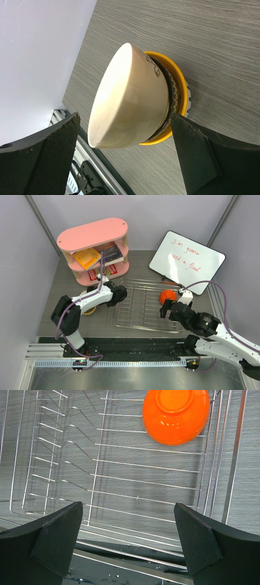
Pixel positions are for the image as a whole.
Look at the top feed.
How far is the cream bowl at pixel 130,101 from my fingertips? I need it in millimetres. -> 26 mm
